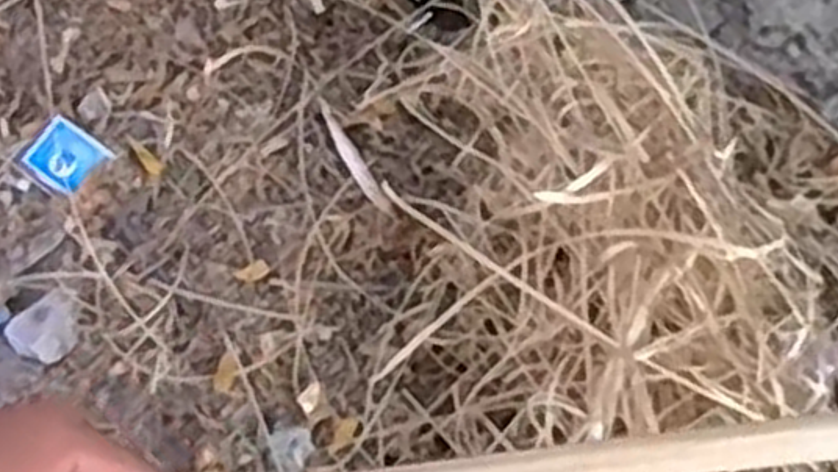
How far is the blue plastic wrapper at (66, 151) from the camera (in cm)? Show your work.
Edge pixels: (87, 132), (40, 186)
Real span ≈ 6.5 cm
Span in pixels = √((87 − 40)² + (186 − 132)²) = 72 px
Focal length ≈ 1130 px
Distance from the camera = focal length × real span ÷ span in pixels = 1130 × 6.5 ÷ 72 = 102.0 cm
